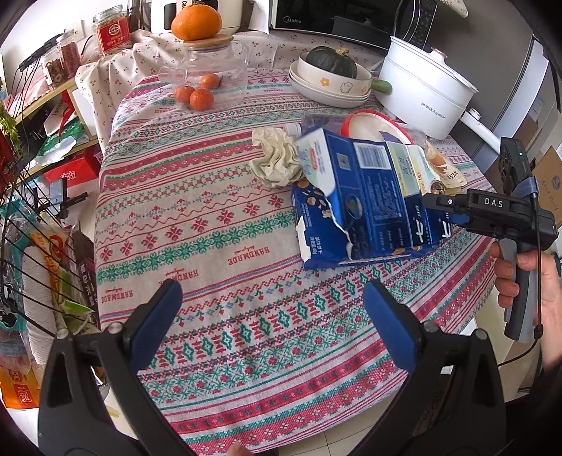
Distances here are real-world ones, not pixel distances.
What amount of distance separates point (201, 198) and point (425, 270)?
10.83 inches

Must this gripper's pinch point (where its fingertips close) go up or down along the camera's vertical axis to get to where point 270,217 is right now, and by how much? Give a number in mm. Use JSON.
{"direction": "up", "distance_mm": 38}

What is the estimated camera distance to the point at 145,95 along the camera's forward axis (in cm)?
32.8

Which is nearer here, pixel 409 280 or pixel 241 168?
pixel 409 280

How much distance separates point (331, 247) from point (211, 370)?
14.9cm

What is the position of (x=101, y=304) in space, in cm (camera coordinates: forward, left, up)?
(15.1, 16.7, -8.3)

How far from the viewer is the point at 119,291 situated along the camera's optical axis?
16.2 cm

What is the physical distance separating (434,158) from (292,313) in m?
0.374

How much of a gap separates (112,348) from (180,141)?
0.283m

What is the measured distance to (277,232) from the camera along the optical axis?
0.705ft

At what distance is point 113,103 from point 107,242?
41.1cm

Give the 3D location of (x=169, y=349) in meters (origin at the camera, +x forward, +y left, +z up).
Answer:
(0.144, 0.086, -0.109)

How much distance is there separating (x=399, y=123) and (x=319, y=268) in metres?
0.252

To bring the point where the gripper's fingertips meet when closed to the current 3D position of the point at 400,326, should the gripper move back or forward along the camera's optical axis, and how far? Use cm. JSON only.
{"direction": "back", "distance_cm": 6.4}

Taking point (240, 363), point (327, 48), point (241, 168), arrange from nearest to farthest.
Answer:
1. point (240, 363)
2. point (241, 168)
3. point (327, 48)

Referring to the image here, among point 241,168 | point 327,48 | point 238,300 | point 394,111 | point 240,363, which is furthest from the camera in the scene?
point 394,111

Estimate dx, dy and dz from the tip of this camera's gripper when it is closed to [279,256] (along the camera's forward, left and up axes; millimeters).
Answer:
(72, -7, 0)

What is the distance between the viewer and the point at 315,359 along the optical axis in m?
0.154

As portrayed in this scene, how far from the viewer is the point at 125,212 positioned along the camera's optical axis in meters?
0.204

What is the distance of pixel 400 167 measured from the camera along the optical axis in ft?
0.675

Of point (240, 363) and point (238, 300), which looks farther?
point (238, 300)

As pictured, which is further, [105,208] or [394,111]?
[394,111]

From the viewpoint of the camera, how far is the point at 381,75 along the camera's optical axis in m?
0.362

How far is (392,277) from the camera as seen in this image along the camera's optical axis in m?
0.200

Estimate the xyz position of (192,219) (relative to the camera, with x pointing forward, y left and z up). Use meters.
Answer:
(0.214, 0.082, 0.002)

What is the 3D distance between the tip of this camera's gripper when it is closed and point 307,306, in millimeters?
71

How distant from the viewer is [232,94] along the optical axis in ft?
1.161
